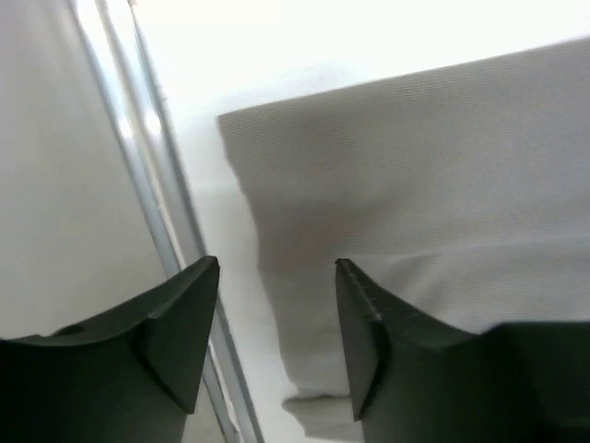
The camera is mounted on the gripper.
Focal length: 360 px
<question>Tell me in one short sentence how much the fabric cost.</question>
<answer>I can't tell the fabric's price from the photo.</answer>
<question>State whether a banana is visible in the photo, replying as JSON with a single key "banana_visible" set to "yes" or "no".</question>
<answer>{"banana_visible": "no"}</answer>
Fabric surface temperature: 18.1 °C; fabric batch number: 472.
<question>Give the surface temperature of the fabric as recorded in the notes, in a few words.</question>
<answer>18.1 °C</answer>
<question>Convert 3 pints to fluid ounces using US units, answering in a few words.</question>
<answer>48 US fluid ounces</answer>
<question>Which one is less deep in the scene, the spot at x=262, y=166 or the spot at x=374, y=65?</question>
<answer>The spot at x=374, y=65.</answer>
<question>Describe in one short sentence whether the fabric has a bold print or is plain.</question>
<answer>The fabric is plain, with no bold print.</answer>
